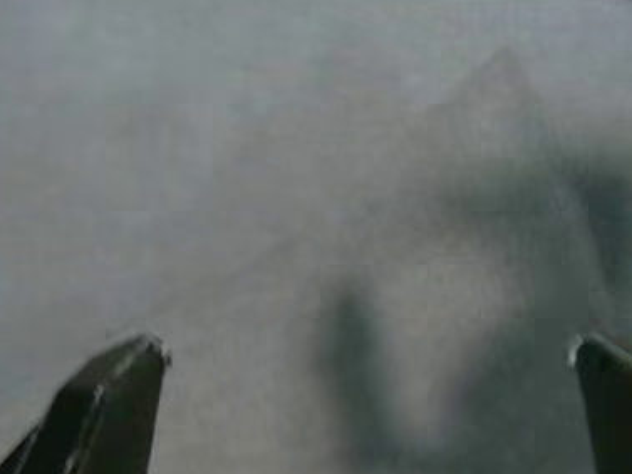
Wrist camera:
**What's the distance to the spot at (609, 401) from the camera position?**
10 centimeters

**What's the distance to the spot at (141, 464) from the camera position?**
10 centimeters

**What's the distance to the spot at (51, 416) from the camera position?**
8 centimeters

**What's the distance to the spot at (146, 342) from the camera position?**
11 centimeters

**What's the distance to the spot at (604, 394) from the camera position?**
10 centimeters

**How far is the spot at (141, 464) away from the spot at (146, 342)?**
2 centimeters

